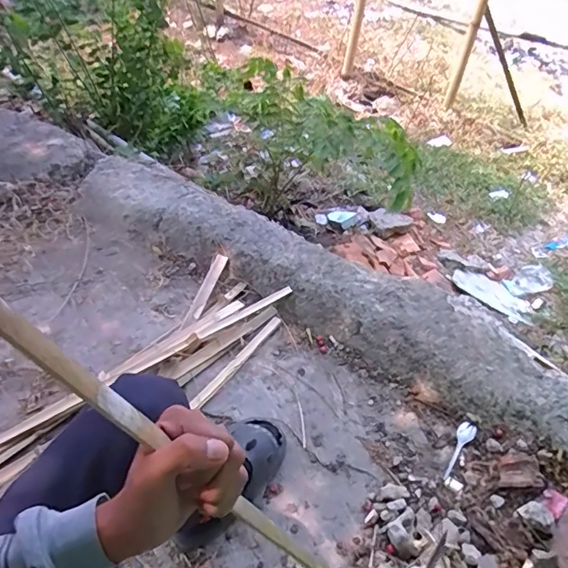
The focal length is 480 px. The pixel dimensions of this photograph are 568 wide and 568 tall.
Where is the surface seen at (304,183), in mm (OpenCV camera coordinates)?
(106, -529, 2536)

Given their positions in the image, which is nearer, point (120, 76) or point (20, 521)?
point (20, 521)

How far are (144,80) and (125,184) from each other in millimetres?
1021

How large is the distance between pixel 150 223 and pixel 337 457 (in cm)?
88.7

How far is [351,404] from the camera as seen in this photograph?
1162 mm

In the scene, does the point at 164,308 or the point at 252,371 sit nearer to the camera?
the point at 252,371

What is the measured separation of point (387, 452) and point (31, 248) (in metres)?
1.106

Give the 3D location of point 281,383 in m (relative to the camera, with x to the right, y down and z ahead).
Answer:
(-0.005, 0.241, 1.171)

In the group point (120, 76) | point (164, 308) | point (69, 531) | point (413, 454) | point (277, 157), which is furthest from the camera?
point (120, 76)

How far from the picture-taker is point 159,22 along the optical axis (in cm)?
210.0

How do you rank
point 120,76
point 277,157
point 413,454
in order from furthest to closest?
point 120,76
point 277,157
point 413,454

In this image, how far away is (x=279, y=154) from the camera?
1865 millimetres

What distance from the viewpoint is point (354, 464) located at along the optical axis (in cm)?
105.1

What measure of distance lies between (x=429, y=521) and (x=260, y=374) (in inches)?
18.92

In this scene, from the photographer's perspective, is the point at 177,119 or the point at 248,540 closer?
the point at 248,540

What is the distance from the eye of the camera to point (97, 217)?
150.8cm

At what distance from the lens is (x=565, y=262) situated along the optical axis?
2403 millimetres

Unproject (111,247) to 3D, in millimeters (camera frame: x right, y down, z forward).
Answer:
(-522, -109, 1456)

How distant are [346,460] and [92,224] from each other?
102.9cm

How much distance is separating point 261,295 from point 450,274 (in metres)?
1.130

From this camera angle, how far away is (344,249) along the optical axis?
6.609ft

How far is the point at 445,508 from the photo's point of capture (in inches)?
38.50

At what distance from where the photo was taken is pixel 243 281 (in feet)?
4.465
